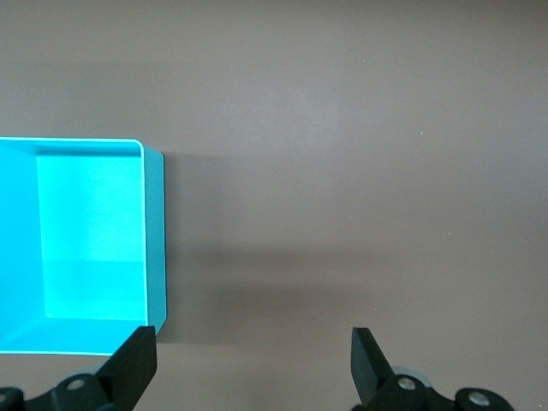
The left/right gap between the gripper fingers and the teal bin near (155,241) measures 18.0 cm to the left.
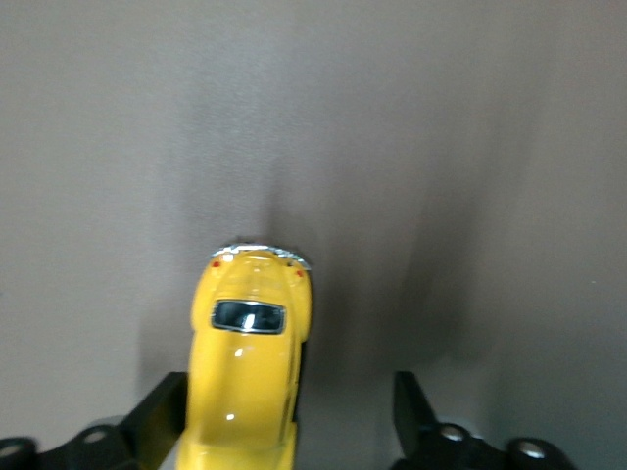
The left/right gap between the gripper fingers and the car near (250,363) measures 1.3 cm to the left.
